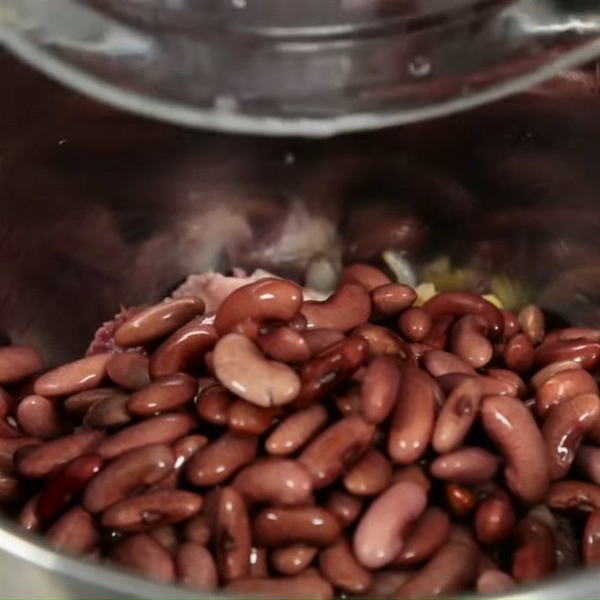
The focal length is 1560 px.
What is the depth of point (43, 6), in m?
0.243
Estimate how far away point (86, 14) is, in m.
0.241
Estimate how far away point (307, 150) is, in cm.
31.9
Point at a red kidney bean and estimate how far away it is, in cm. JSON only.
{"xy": [517, 446], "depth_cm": 24.4}
